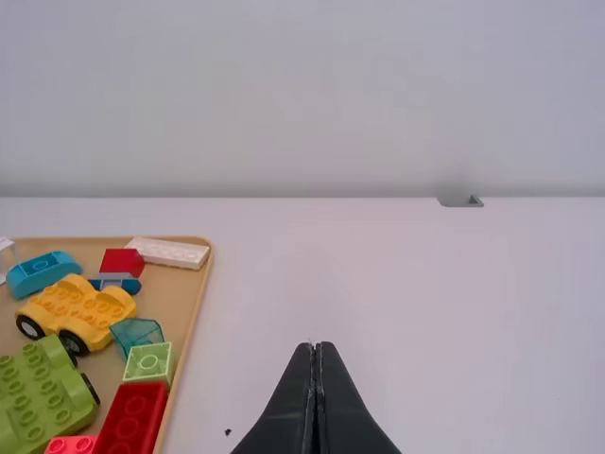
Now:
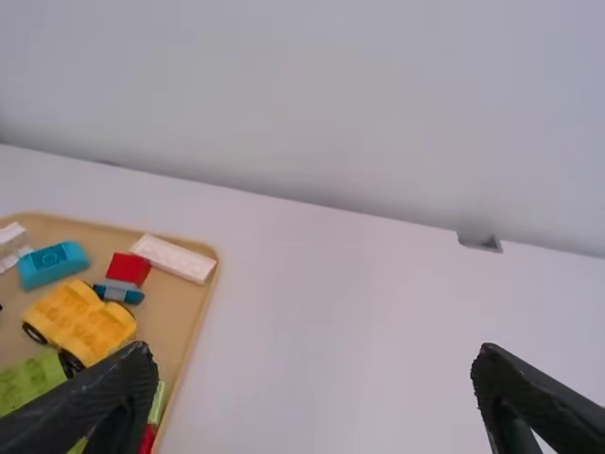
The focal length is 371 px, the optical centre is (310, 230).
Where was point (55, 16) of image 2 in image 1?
[32, 59]
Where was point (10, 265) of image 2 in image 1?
[0, 281]
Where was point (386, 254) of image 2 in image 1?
[373, 222]
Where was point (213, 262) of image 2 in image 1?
[206, 248]
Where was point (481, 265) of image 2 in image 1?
[466, 217]
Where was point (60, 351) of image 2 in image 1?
[60, 332]
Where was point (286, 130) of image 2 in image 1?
[257, 128]
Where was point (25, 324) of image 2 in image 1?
[19, 318]
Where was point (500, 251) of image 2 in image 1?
[481, 205]
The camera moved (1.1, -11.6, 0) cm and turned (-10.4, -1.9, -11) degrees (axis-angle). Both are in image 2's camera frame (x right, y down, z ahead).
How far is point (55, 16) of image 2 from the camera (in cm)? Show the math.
Match in image 1: (32, 59)
Lens distortion: small
With the camera's turn undone = (32, 59) rotated by (10.4, 1.9, 11) degrees = (66, -82)
Parallax in y = -82 - 16 = -98 px
Pixels from centre = -82 - 230 = -312 px
Depth = (focal length × move down - pixels from centre × move ahead) / parallax = (371 × (-11.6) - (-312) × 0) / (-98) = (-4303.6 - 0) / (-98) = -4303.6 / (-98) = 43.9 cm
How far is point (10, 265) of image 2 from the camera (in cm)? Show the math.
Match in image 1: (0, 281)
Lens distortion: small
With the camera's turn undone = (0, 281) rotated by (10.4, 1.9, 11) degrees = (21, 156)
Parallax in y = 156 - 265 = -109 px
Pixels from centre = 156 - 230 = -74 px
Depth = (focal length × move down - pixels from centre × move ahead) / parallax = (371 × (-11.6) - (-74) × 0) / (-109) = (-4303.6 - 0) / (-109) = -4303.6 / (-109) = 39.5 cm
